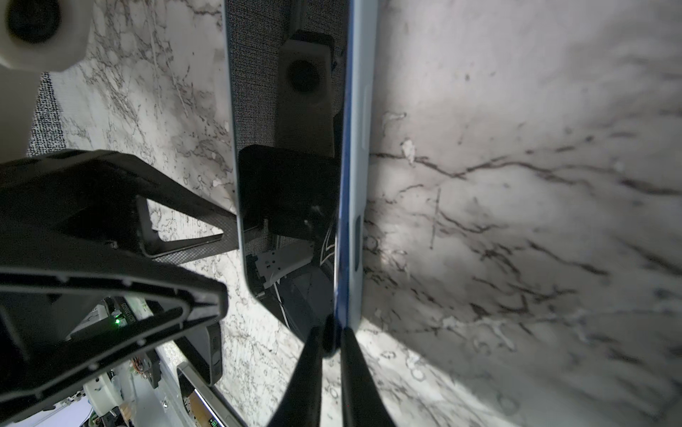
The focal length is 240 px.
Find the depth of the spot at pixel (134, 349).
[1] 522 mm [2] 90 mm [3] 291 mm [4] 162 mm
[2]
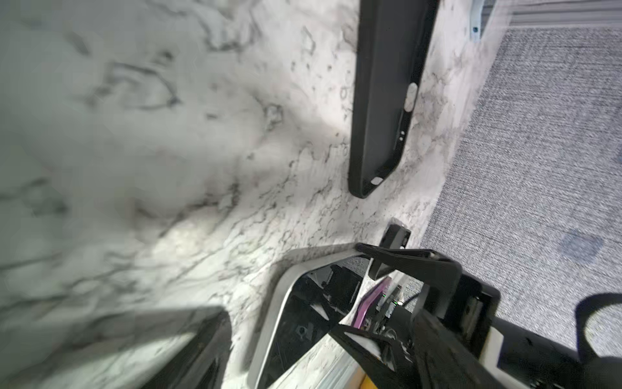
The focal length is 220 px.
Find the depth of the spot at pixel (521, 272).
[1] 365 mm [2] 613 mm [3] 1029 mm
[2]
